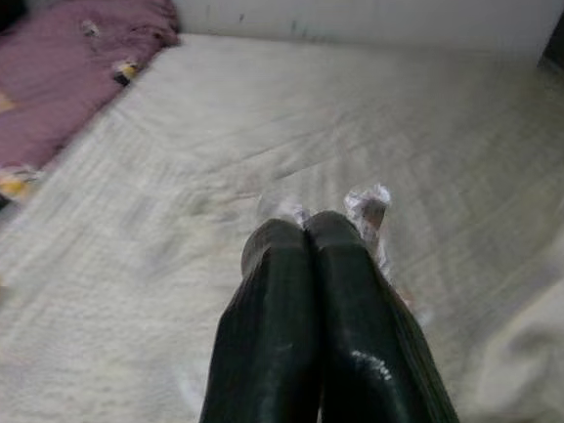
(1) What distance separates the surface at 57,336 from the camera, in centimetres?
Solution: 48.0 centimetres
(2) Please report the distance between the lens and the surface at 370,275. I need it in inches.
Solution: 2.7 inches
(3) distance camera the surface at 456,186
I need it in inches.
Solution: 30.8 inches
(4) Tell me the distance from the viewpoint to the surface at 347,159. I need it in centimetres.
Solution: 82.5 centimetres
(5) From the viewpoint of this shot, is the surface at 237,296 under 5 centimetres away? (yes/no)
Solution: no
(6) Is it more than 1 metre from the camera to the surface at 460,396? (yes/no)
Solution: no
